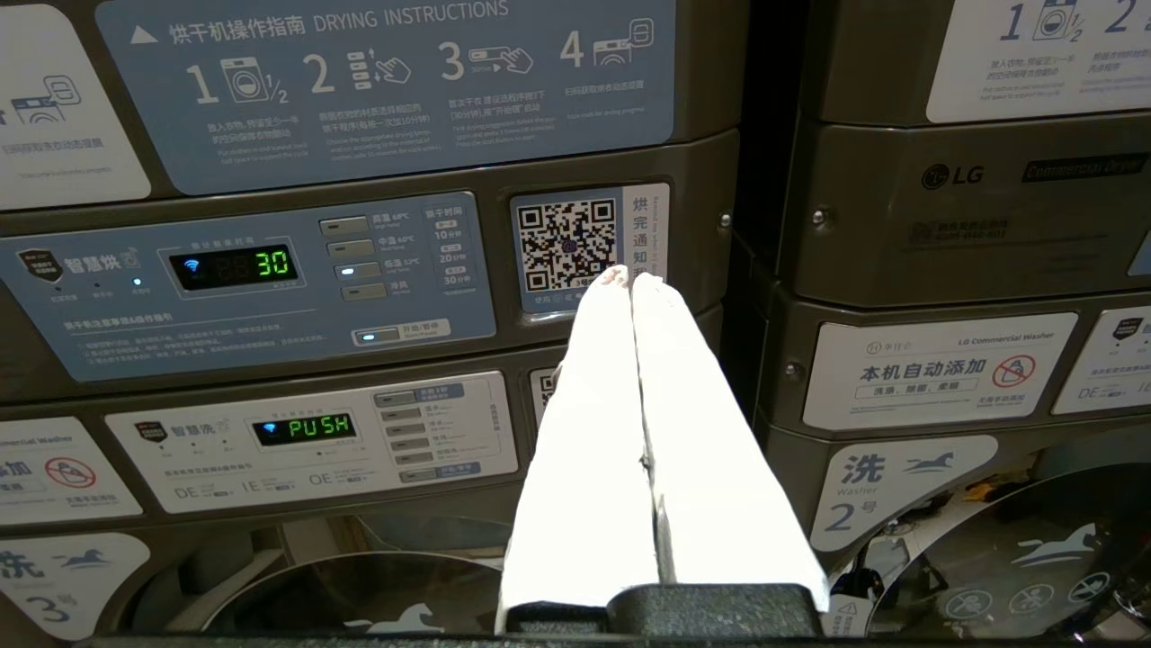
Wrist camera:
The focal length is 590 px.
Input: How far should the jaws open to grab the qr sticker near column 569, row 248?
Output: 6.2 cm.
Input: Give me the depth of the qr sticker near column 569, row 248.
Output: 38.5 cm.
